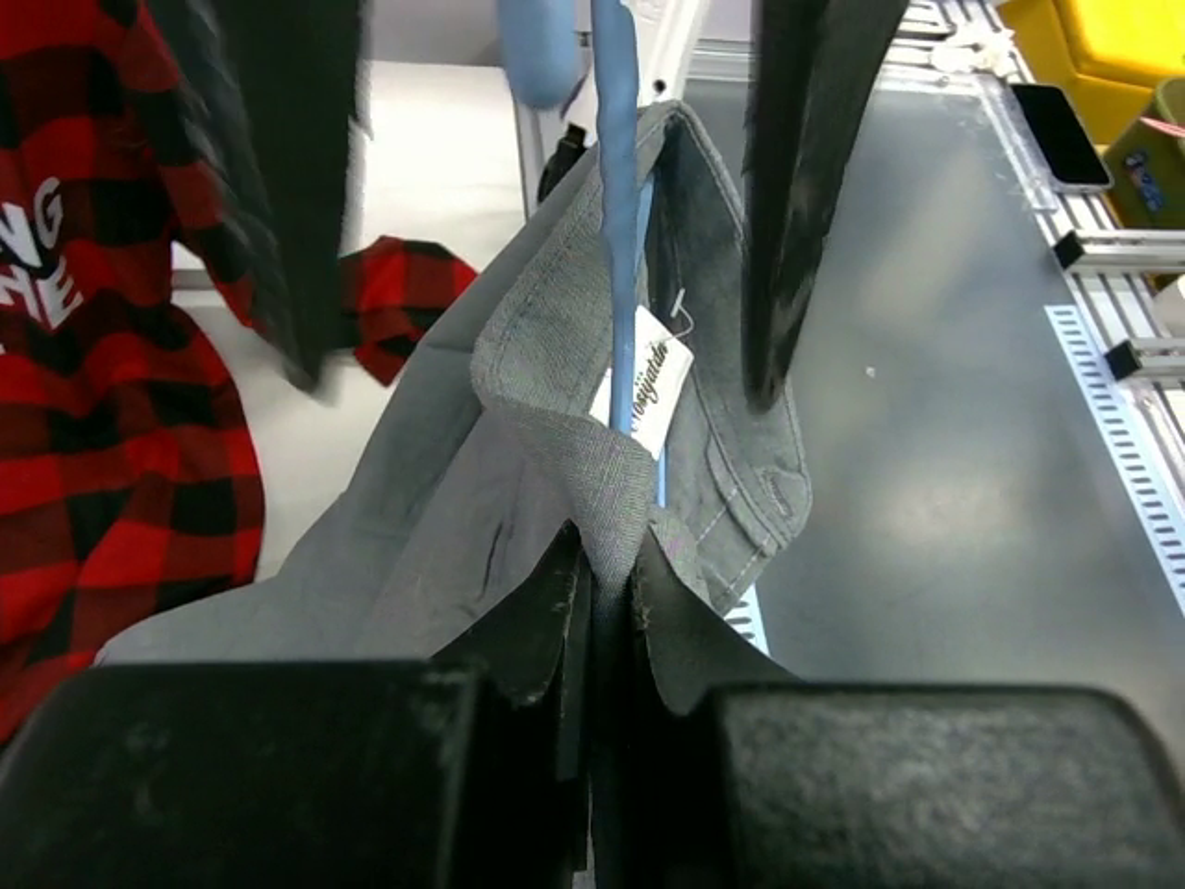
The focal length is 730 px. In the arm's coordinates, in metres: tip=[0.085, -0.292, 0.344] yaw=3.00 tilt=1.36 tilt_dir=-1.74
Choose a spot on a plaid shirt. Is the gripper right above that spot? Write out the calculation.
Plaid shirt: pixel (130, 471)
Where the gripper would land: (606, 539)
Offset right in the picture ≈ -0.268 m
Offset up in the picture ≈ 0.146 m
Picture right, in the arm's axes = (cos(yaw), sin(yaw)) = (cos(3.00), sin(3.00)) = (-0.990, 0.141)
Picture up, in the arm's axes = (-sin(yaw), cos(yaw)) = (-0.141, -0.990)
Move = offset right × picture right + offset up × picture up = -0.268 × (-0.990, 0.141) + 0.146 × (-0.141, -0.990) = (0.245, -0.182) m
Target = tip + move = (0.085, -0.292) + (0.245, -0.182) = (0.330, -0.474) m
Distance to move = √(0.245² + (-0.182)²) = 0.305 m
Lined up (within 0.02 m)? 0.305 ≥ 0.02, so no
